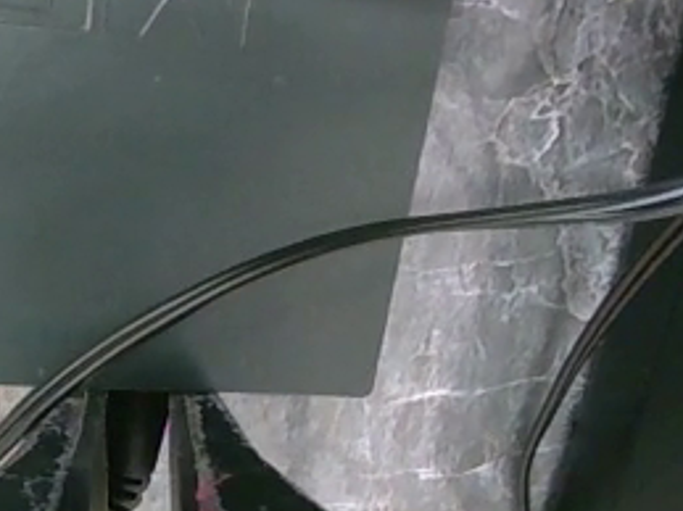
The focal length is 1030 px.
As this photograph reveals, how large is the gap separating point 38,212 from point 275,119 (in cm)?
3.0

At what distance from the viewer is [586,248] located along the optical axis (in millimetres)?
174

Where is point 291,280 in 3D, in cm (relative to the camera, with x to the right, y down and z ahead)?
(-0.7, 0.3, 12.9)

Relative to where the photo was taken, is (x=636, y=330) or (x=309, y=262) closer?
(x=309, y=262)

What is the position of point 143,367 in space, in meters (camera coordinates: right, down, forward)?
(-0.025, 0.014, 0.126)

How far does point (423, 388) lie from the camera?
17.2 centimetres

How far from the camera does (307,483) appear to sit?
0.171 meters

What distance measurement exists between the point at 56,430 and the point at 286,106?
0.156 feet

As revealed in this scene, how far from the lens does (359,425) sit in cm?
17.1

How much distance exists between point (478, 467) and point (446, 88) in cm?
6.6

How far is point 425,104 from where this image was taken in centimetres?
12.8

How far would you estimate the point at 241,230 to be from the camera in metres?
0.125

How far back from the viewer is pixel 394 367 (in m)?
0.169

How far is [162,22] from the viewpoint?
0.114 metres

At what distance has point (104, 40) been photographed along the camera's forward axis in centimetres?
11.2

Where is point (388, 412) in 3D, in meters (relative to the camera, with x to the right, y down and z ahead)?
(0.007, 0.026, 0.172)

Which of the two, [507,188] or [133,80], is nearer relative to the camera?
[133,80]

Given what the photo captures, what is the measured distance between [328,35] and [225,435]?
0.048m

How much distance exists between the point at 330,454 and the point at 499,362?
0.031 meters

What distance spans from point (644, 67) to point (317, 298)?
0.225ft

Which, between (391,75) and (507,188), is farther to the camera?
(507,188)
